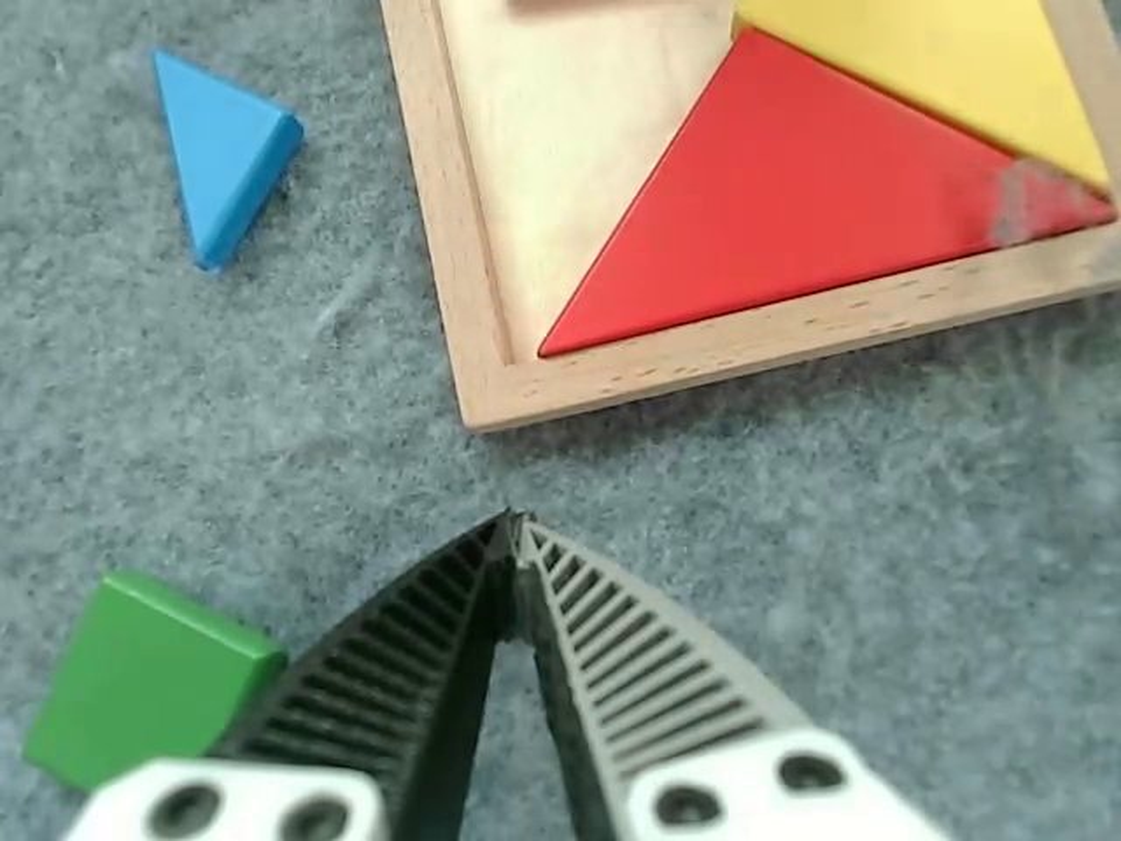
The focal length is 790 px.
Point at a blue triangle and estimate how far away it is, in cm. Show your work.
Location: (235, 141)
Edges: (176, 162), (301, 136)
Span in pixels = √((301 - 176)² + (162 - 136)²) = 128 px
Real span ≈ 2.4 cm
Depth = focal length · real span / span in pixels = 790 · 2.4 / 128 = 14.8 cm
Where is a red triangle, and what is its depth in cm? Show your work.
Location: (799, 183)
Edges: (767, 36), (828, 288)
Span in pixels = √((828 - 767)² + (288 - 36)²) = 259 px
Real span ≈ 4.6 cm
Depth = focal length · real span / span in pixels = 790 · 4.6 / 259 = 14.0 cm
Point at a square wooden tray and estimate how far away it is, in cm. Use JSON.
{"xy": [535, 139], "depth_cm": 14.7}
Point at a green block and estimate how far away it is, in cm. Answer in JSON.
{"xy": [158, 670], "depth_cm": 13.2}
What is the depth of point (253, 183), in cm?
15.0
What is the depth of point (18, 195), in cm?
16.6
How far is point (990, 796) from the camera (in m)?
0.122
